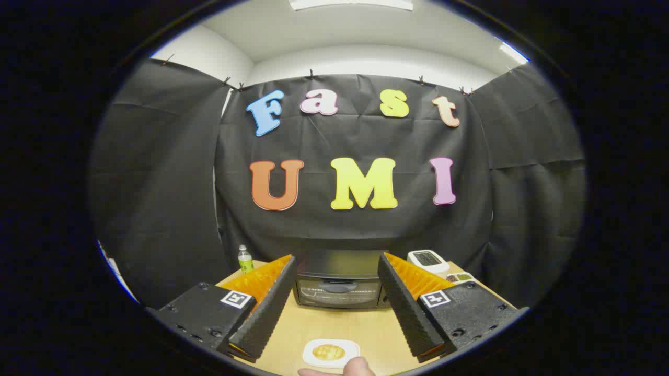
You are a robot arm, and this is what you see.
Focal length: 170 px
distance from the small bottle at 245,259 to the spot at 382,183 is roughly 77cm
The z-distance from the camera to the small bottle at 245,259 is 57cm.
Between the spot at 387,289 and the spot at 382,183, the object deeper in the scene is the spot at 382,183.
